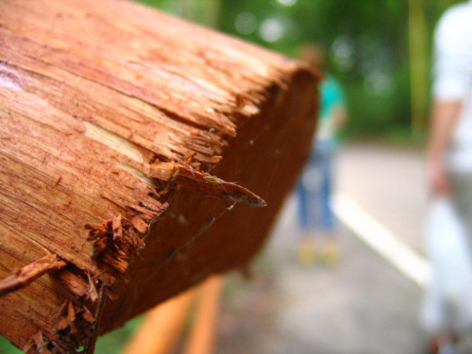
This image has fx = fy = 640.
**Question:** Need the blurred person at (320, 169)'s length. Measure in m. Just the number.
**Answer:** 1.58

